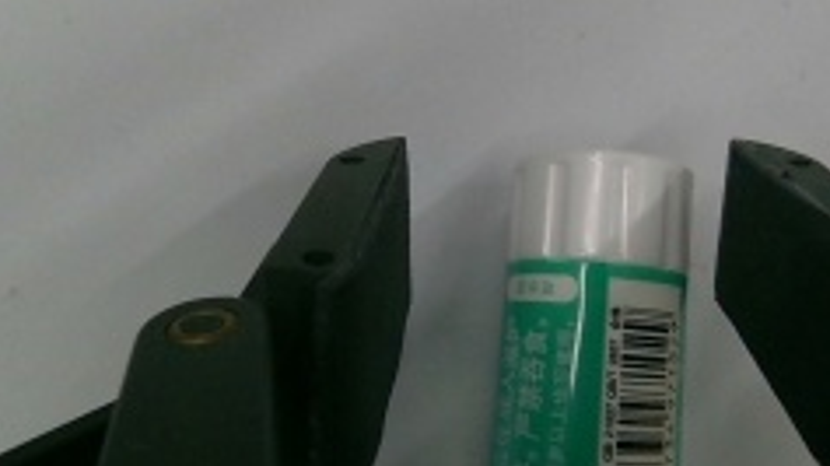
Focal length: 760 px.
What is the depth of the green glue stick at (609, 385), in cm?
10.1
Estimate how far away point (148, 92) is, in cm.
12.1
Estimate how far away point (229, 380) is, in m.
0.062
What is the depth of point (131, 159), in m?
0.119
